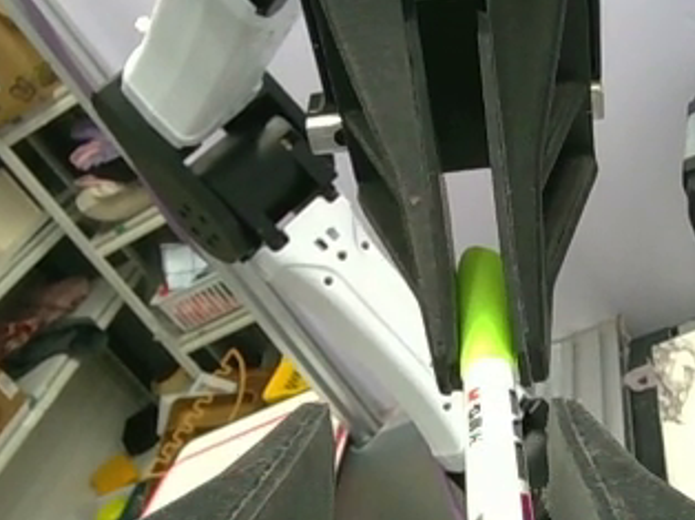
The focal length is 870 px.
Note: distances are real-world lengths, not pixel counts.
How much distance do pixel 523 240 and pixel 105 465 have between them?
2840mm

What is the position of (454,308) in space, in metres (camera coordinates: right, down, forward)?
(0.022, 0.010, 0.175)

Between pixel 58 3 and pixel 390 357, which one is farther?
pixel 58 3

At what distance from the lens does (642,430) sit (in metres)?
0.706

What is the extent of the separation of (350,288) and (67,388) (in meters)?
2.468

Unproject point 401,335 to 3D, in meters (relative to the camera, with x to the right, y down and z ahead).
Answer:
(0.035, 0.047, 0.543)

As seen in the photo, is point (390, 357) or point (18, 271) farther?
point (18, 271)

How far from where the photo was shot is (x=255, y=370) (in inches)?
103.76

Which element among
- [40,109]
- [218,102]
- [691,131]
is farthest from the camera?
[40,109]

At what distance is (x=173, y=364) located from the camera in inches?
119.81

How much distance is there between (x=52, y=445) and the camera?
2687 mm

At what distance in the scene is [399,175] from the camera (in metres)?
0.175

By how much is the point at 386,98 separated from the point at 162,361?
2963 mm

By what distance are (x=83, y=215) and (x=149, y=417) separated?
70.6cm

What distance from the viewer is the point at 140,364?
3080 mm

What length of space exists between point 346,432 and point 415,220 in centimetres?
79.0

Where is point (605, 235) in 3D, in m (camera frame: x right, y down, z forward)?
(0.244, -0.023, 0.803)

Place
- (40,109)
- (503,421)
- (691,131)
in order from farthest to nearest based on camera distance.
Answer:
(40,109), (691,131), (503,421)

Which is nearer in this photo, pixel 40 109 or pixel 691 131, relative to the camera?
pixel 691 131

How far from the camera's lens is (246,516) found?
96 mm

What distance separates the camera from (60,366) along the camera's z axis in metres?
2.639

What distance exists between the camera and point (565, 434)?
4.70 inches

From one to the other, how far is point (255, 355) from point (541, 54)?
8.516ft
